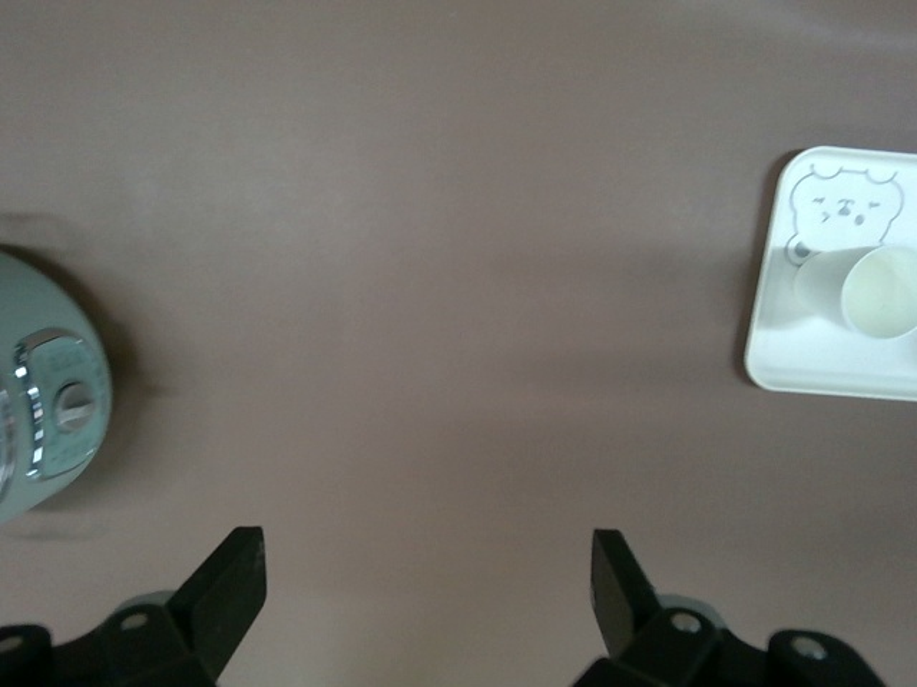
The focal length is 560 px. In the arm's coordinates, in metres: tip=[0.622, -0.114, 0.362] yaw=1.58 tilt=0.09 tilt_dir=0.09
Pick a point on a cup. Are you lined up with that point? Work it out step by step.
Cup: at (861, 289)
Spot straight below the gripper: (449, 347)
Error right in the picture ≈ 0.332 m
Error up in the picture ≈ 0.054 m
Picture right, in the arm's axes = (cos(yaw), sin(yaw)) = (cos(1.58), sin(1.58)) = (-0.009, 1.000)
Picture up, in the arm's axes = (-sin(yaw), cos(yaw)) = (-1.000, -0.009)
Move = error right × picture right + error up × picture up = 0.332 × (-0.009, 1.000) + 0.054 × (-1.000, -0.009) = (-0.057, 0.332) m
New position = tip + move = (0.622, -0.114) + (-0.057, 0.332) = (0.565, 0.218) m
Length of the move = √((-0.057)² + 0.332²) = 0.337 m
Lined up (within 0.02 m)? 0.337 ≥ 0.02, so no
